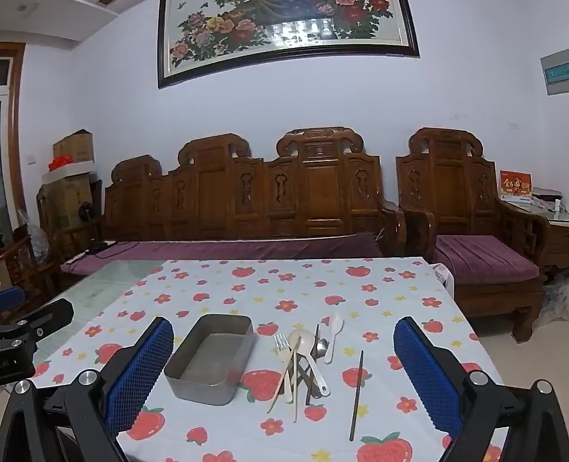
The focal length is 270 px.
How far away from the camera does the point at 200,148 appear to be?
1.714 meters

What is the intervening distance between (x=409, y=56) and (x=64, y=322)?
6.299ft

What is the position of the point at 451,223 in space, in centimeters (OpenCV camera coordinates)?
(101.1, -5.9, 142.0)

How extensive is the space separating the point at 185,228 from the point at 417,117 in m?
1.679

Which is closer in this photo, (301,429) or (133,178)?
(301,429)

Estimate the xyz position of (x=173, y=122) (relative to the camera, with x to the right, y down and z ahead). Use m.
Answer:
(-0.795, -0.791, 1.733)

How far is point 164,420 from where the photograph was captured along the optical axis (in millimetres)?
337

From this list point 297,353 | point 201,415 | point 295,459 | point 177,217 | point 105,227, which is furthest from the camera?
point 105,227

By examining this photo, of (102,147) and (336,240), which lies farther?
(102,147)

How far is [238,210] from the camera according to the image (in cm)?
169.3

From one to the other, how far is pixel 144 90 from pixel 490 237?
8.564 feet

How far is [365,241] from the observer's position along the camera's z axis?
141.6 centimetres

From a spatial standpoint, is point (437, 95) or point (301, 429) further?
point (437, 95)

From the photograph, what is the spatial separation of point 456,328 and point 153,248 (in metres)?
1.694

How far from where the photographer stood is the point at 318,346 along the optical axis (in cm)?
49.9

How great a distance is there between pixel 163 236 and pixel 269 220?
2.622ft

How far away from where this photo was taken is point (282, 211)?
163.6cm

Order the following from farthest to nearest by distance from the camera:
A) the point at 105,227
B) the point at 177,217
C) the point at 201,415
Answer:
the point at 105,227
the point at 177,217
the point at 201,415

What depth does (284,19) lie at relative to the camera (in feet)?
4.569

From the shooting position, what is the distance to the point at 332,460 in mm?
267

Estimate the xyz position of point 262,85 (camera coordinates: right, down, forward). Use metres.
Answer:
(-0.143, -0.939, 1.562)

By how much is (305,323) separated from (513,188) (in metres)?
1.670

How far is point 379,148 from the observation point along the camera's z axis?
152.8cm
